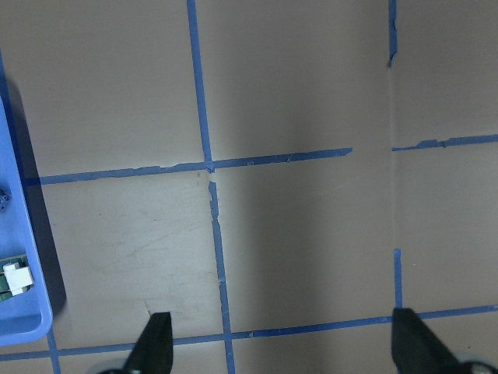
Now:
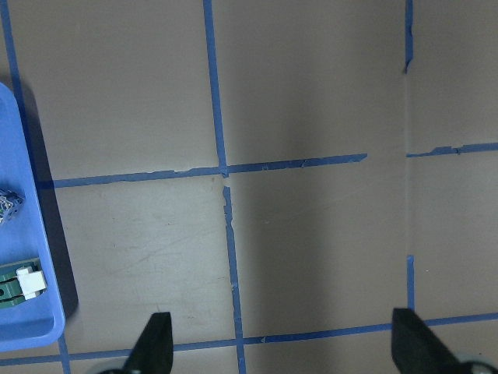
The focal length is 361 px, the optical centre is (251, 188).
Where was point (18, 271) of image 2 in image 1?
[5, 267]
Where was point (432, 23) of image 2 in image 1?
[416, 17]
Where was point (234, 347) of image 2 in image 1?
[222, 341]
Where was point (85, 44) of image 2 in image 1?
[69, 41]
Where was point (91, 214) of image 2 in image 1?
[78, 210]
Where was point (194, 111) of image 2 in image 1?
[179, 106]
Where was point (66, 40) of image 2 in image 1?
[50, 36]
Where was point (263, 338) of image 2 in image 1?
[251, 333]
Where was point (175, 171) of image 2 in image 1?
[161, 167]
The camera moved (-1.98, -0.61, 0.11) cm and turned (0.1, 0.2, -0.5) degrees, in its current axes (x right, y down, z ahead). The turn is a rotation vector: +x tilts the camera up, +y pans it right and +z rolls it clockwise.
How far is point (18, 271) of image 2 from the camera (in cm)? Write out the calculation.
Match in image 1: (5, 267)
Lens distortion: small
With the camera's turn undone = (5, 267) rotated by (-0.1, -0.2, 0.5) degrees = (2, 266)
Shift in x = 2 - 18 = -16 px
Pixels from centre = 2 - 251 = -249 px
Depth = (focal length × move right - pixels from centre × move ahead) / shift = (361 × (-1.98) - (-249) × 0.11) / (-16) = (-714.78 - (-27.39)) / (-16) = -687.39 / (-16) = 43.0 cm
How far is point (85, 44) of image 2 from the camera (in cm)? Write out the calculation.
Match in image 1: (69, 41)
Lens distortion: small
With the camera's turn undone = (69, 41) rotated by (-0.1, -0.2, 0.5) degrees = (69, 40)
Shift in x = 69 - 85 = -16 px
Pixels from centre = 69 - 251 = -182 px
Depth = (focal length × move right - pixels from centre × move ahead) / shift = (361 × (-1.98) - (-182) × 0.11) / (-16) = (-714.78 - (-20.02)) / (-16) = -694.76 / (-16) = 43.4 cm
